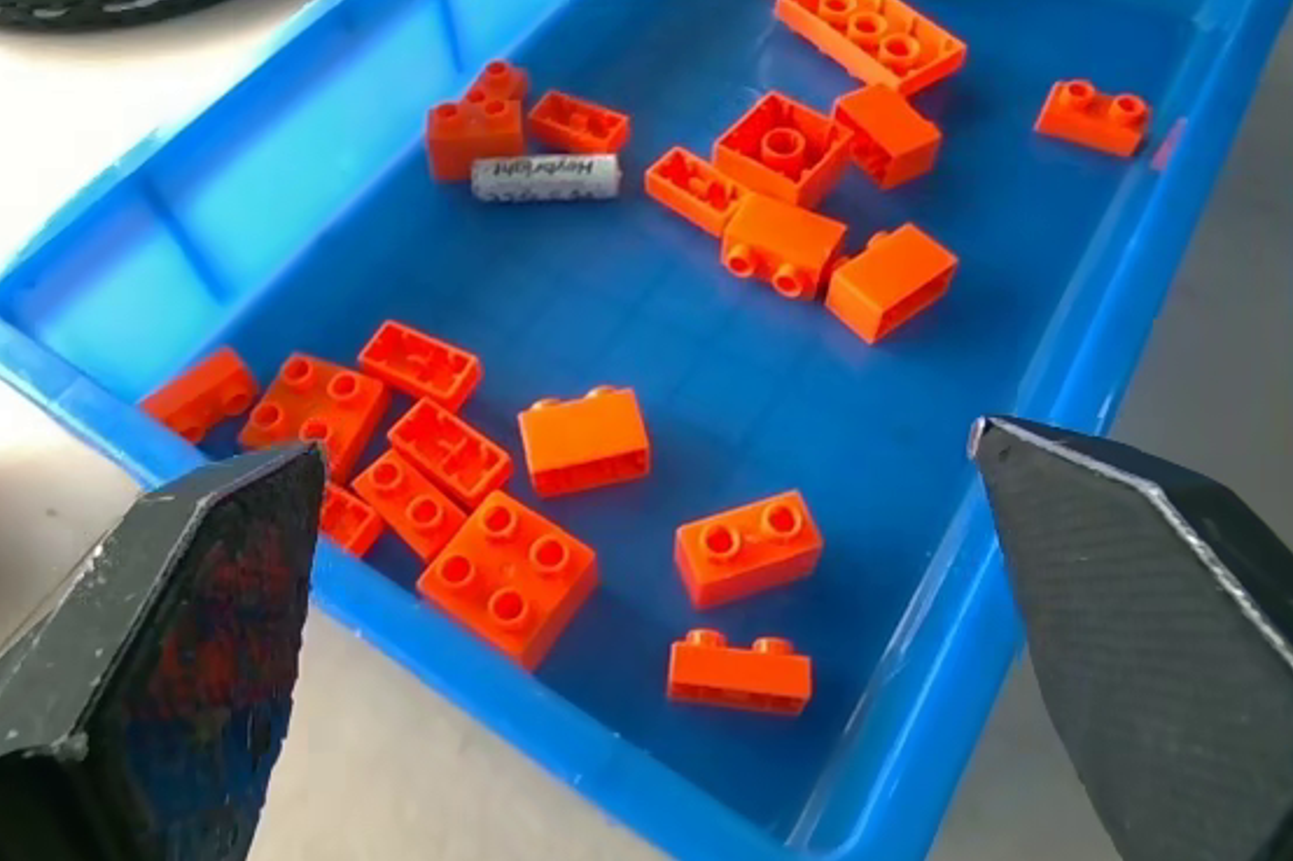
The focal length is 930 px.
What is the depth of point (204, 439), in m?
0.245
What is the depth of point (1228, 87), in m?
0.216
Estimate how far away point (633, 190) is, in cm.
28.3
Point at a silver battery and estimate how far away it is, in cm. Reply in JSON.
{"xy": [561, 173], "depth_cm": 27.5}
